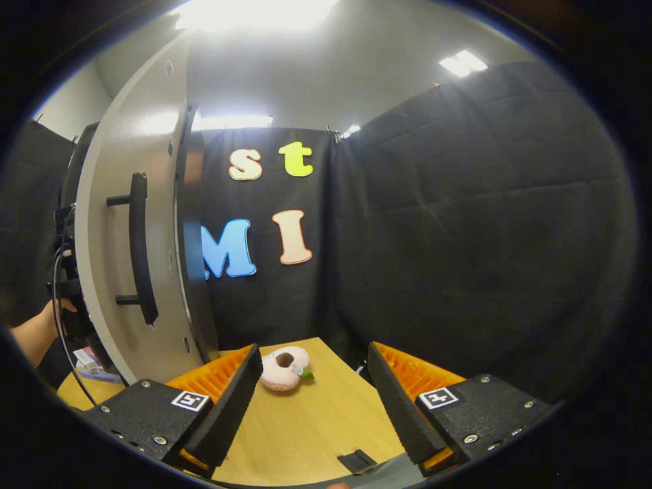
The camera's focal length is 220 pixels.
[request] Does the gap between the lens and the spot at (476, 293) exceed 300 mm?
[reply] yes
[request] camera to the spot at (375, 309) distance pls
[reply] about 840 mm
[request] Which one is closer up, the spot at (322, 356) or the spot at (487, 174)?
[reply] the spot at (487, 174)
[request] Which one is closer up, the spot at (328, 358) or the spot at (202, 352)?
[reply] the spot at (202, 352)
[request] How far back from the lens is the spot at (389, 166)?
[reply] about 846 mm
